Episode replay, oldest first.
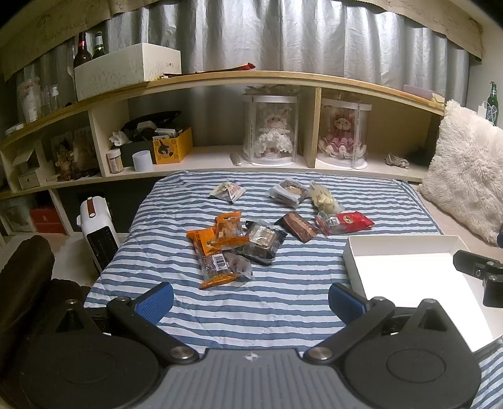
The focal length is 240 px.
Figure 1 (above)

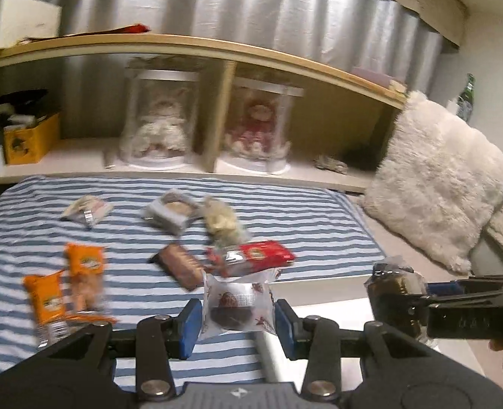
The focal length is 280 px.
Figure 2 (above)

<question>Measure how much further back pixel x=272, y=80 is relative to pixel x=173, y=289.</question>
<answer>It's 23.5cm deeper.</answer>
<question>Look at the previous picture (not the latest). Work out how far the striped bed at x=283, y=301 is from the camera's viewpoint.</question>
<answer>It's about 34.8cm away.</answer>
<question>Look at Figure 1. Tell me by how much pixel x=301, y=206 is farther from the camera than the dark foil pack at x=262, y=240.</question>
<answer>I'd say 12.7cm.</answer>
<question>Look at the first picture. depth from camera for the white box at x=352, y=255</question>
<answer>Around 37.1cm.</answer>
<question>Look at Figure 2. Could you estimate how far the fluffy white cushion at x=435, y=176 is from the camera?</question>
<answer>It's about 55.9cm away.</answer>
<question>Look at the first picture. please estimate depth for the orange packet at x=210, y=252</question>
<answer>The camera is 38.9cm from the orange packet at x=210, y=252.</answer>
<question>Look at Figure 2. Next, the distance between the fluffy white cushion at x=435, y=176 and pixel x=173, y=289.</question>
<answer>That's roughly 60.4cm.</answer>
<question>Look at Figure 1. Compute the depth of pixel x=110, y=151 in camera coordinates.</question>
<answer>The depth is 67.1cm.</answer>
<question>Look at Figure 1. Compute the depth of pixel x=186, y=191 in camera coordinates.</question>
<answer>It's about 57.6cm away.</answer>
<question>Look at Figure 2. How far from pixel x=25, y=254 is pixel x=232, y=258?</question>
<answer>Roughly 30.9cm.</answer>
